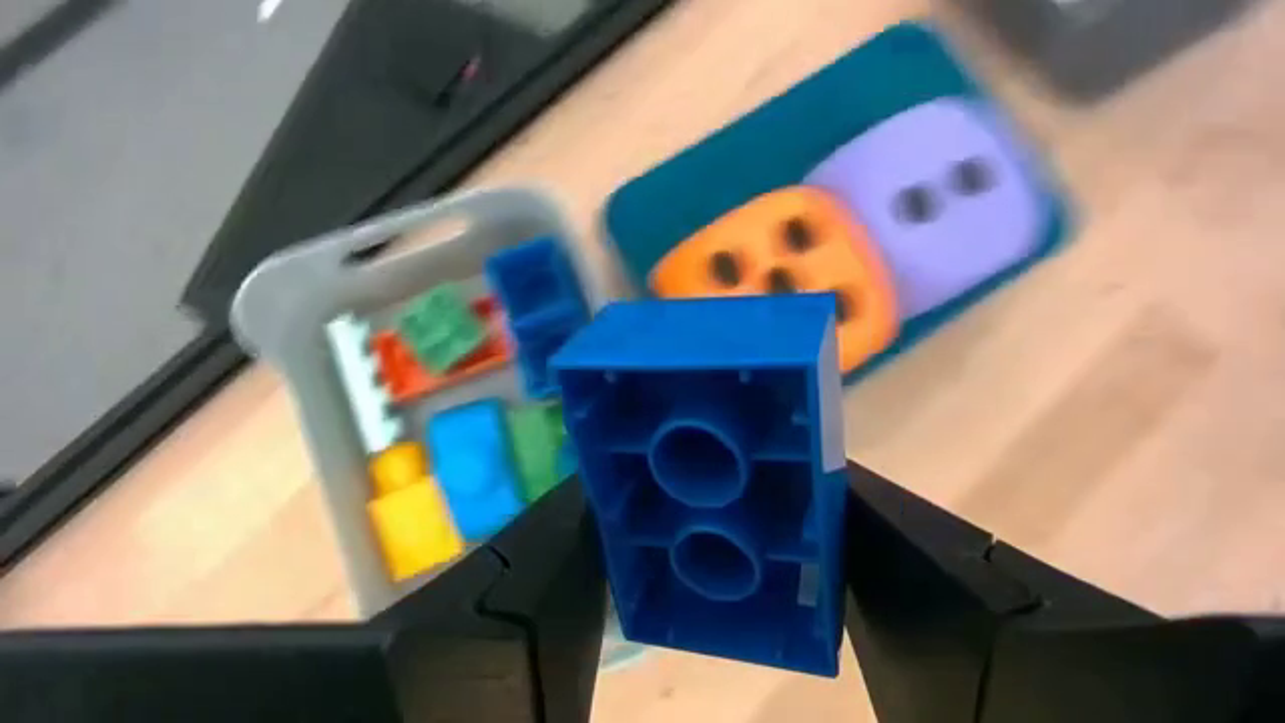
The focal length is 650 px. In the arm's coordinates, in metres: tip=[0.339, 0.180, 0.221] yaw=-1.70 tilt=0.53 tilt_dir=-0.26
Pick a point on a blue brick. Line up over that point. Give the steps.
Blue brick: pixel (701, 483)
Going straight down, the gripper lands at: (707, 481)
Gap right in the picture ≈ -0.005 m
Gap up in the picture ≈ -0.001 m
Picture right, in the arm's axes = (cos(yaw), sin(yaw)) = (cos(-1.70), sin(-1.70)) = (-0.129, -0.992)
Picture up, in the arm's axes = (-sin(yaw), cos(yaw)) = (0.992, -0.129)
Move = gap right × picture right + gap up × picture up = -0.005 × (-0.129, -0.992) + (-0.001) × (0.992, -0.129) = (0.000, 0.005) m
Target = tip + move = (0.339, 0.180) + (0.000, 0.005) = (0.339, 0.185) m
Length of the move = √(0.000² + 0.005²) = 0.005 m
Lined up to begin with (within 0.02 m)? 0.005 < 0.02, so yes
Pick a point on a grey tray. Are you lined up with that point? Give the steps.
Grey tray: pixel (302, 330)
Going straight down, the gripper lands at: (707, 481)
Gap right in the picture ≈ -0.148 m
Gap up in the picture ≈ 0.066 m
Picture right, in the arm's axes = (cos(yaw), sin(yaw)) = (cos(-1.70), sin(-1.70)) = (-0.129, -0.992)
Picture up, in the arm's axes = (-sin(yaw), cos(yaw)) = (0.992, -0.129)
Move = gap right × picture right + gap up × picture up = -0.148 × (-0.129, -0.992) + 0.066 × (0.992, -0.129) = (0.085, 0.138) m
Target = tip + move = (0.339, 0.180) + (0.085, 0.138) = (0.424, 0.318) m
Length of the move = √(0.085² + 0.138²) = 0.162 m
Lined up (within 0.02 m)? 0.162 ≥ 0.02, so no
